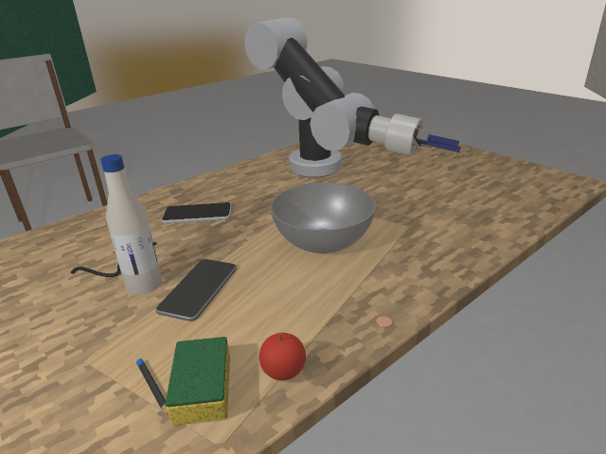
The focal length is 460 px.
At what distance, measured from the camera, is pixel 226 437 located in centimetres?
52.6

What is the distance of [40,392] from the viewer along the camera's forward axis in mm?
595

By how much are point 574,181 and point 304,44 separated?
724 mm

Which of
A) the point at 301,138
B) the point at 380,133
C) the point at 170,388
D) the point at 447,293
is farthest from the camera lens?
the point at 301,138

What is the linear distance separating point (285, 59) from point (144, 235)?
570mm

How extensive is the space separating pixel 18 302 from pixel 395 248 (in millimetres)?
658

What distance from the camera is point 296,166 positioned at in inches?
45.77

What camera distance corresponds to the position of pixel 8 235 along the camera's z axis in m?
2.472

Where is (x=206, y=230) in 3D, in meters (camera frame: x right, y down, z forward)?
(-0.198, 0.007, 0.946)

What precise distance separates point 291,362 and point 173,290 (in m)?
0.282

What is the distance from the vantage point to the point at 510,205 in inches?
38.89

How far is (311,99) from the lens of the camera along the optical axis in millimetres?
1044

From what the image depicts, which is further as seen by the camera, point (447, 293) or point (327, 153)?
point (327, 153)

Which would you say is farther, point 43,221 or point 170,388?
point 43,221

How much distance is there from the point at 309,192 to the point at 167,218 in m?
0.311

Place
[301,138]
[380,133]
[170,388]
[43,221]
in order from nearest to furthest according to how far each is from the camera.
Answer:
1. [170,388]
2. [380,133]
3. [301,138]
4. [43,221]

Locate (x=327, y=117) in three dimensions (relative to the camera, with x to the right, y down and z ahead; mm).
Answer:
(53, -239, 1003)

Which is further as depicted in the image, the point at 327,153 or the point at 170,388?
the point at 327,153

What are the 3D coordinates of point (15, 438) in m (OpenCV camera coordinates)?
(-0.336, 0.247, 0.537)

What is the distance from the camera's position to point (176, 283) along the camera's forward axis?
79.0cm

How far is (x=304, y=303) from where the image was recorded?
0.729 meters

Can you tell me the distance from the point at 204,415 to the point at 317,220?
1.585 feet

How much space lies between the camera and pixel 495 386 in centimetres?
147.8
